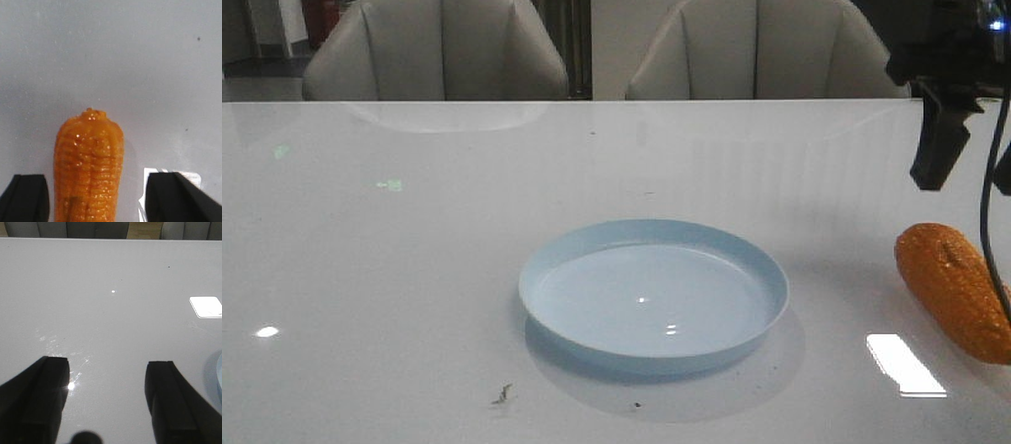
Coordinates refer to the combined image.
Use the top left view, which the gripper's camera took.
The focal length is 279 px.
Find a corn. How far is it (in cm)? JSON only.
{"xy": [88, 159], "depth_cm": 16.0}
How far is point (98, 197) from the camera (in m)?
0.162
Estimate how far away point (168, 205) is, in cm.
9.5
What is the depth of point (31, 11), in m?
0.202
